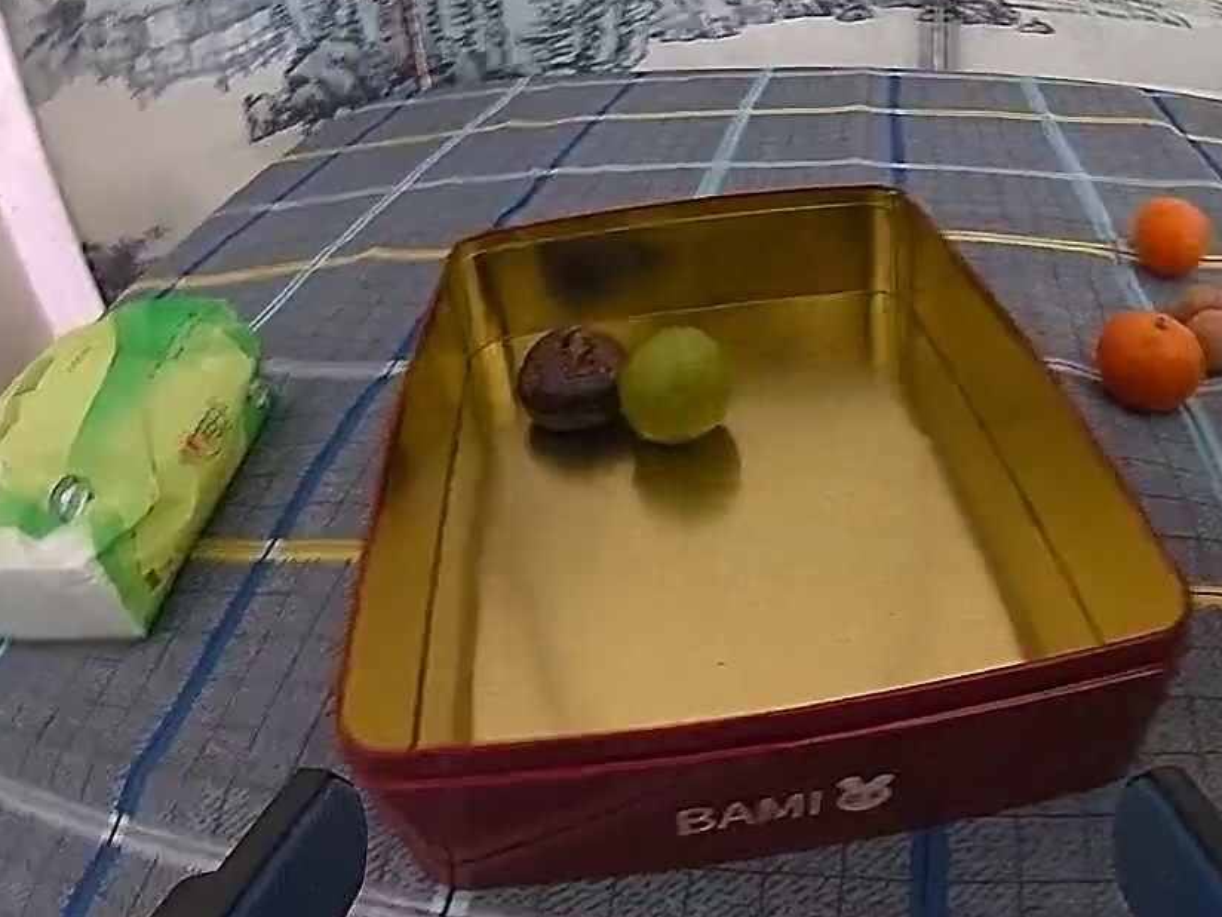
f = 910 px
To slide the tangerine located at (1147,359) away from the dark brown fruit located at (570,373), which way should I push it, left or right, from the camera's view?
Answer:
right
To widen the gap between the green fruit located at (676,380) and the tangerine located at (1147,359) by nudging only the tangerine located at (1147,359), which side of the tangerine located at (1147,359) do you touch, left or right, in the camera's view?
Answer:
left
